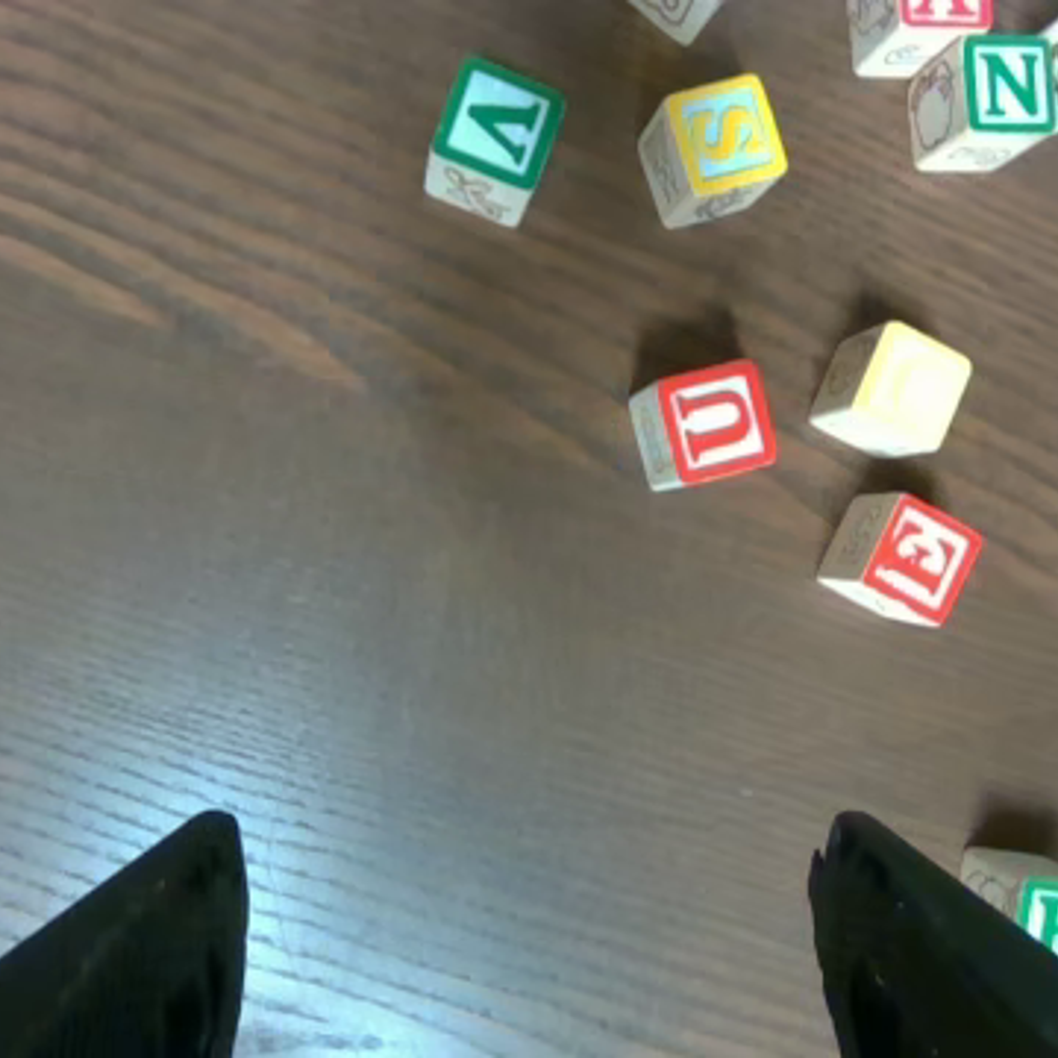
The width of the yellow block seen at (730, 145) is 2.9 cm.
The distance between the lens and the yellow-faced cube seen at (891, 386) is 27.4 cm.
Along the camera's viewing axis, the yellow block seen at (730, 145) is 26.8 cm out.
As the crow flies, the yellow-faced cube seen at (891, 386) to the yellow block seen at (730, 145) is 8.2 cm.
